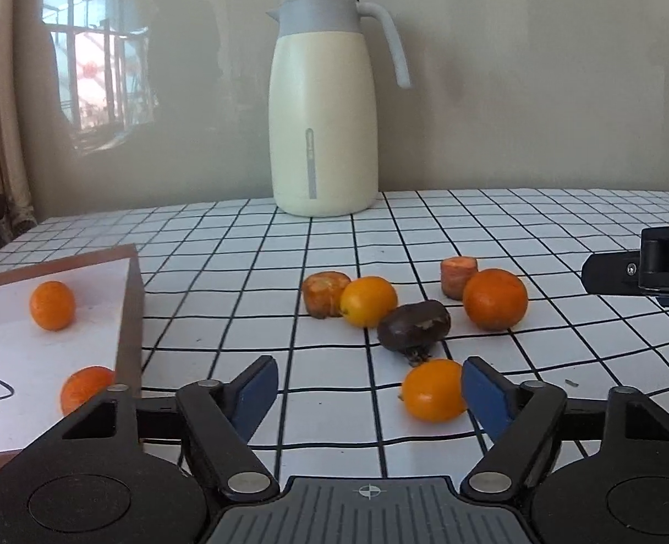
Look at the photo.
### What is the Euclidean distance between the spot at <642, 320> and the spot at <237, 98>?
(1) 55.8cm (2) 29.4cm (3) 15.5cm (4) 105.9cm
1

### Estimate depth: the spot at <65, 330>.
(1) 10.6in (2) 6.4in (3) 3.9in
1

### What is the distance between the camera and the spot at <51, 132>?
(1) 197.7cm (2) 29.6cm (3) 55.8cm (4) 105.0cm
3

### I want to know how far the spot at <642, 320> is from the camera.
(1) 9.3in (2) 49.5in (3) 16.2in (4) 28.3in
1

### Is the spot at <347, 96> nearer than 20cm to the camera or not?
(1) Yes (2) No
2

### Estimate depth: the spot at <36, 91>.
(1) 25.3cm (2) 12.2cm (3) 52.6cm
3

